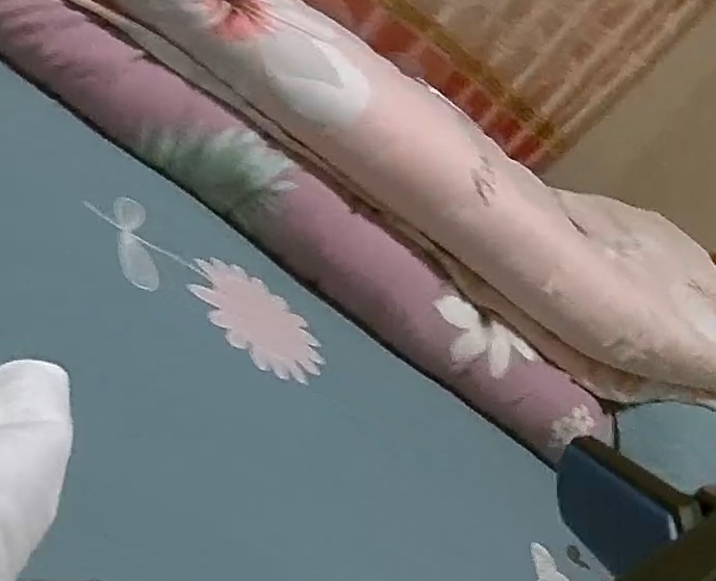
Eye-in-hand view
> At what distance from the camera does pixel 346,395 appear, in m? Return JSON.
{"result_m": 0.709}
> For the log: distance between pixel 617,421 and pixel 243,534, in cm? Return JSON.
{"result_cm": 64.2}
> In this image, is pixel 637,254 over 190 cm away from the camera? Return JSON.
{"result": false}
